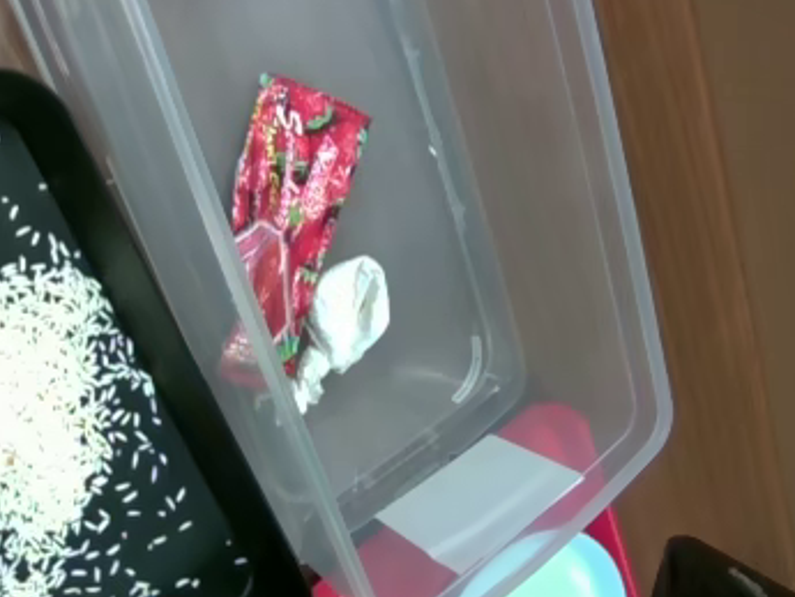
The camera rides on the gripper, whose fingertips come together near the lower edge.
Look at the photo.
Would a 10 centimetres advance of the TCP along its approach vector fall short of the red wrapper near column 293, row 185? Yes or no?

Yes.

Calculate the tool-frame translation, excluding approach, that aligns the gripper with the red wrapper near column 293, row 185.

Left: 0.1 centimetres; down: 2.4 centimetres.

